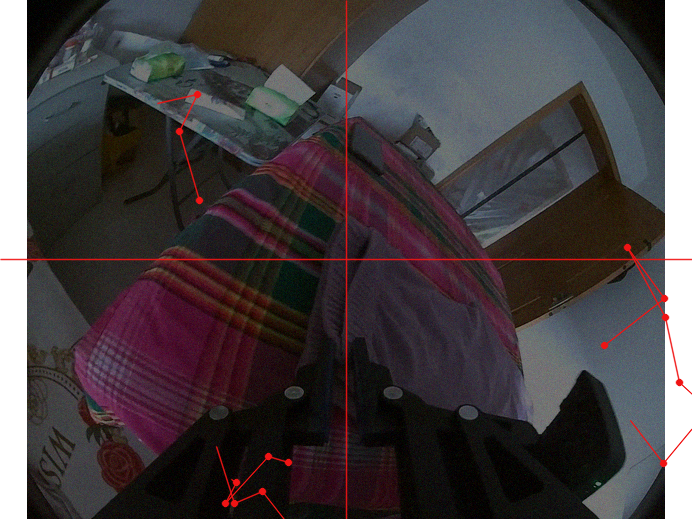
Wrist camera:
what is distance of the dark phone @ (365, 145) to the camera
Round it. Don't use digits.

Forty-two centimetres

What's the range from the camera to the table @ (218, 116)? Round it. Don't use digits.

Forty centimetres

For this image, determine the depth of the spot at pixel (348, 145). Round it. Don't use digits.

Thirty-eight centimetres

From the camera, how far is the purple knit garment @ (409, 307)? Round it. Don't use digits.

Twenty-four centimetres

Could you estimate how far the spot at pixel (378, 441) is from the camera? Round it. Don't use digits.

Seven centimetres

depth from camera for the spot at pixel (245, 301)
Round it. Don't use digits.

Fifteen centimetres

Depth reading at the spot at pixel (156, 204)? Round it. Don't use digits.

Seventy-seven centimetres

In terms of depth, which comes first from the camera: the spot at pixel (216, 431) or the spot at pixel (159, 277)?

The spot at pixel (216, 431)

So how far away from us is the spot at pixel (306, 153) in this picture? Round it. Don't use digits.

Twenty-eight centimetres

